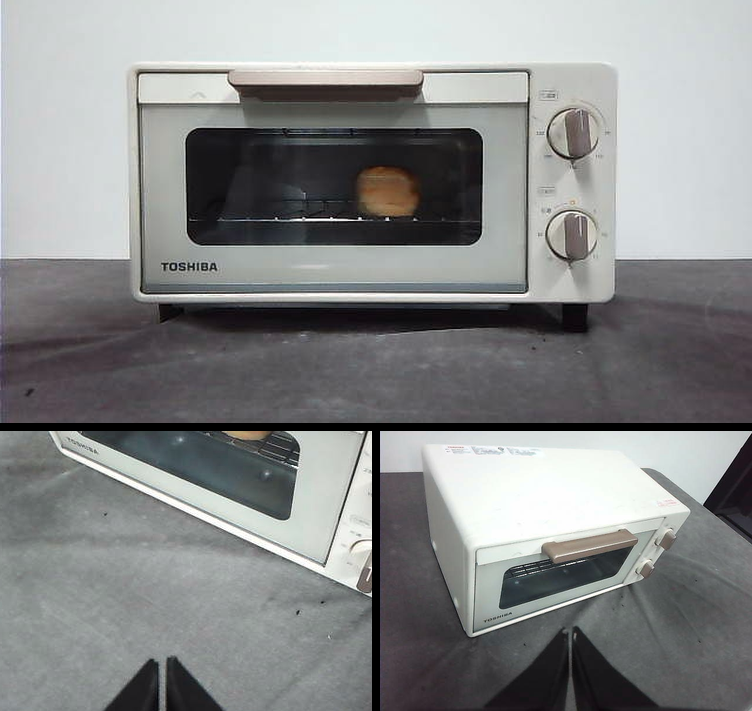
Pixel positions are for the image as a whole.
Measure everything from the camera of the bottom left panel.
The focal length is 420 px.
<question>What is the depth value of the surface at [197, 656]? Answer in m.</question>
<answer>Approx. 0.357m.</answer>
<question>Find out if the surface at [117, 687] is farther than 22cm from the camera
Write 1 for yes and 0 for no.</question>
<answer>1</answer>
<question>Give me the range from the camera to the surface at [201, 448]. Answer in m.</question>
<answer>Approx. 0.438m.</answer>
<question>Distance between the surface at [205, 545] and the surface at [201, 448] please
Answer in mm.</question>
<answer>Approx. 105mm.</answer>
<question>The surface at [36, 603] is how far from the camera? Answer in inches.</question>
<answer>Approx. 15.8in.</answer>
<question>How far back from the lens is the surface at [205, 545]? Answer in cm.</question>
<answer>Approx. 41.1cm.</answer>
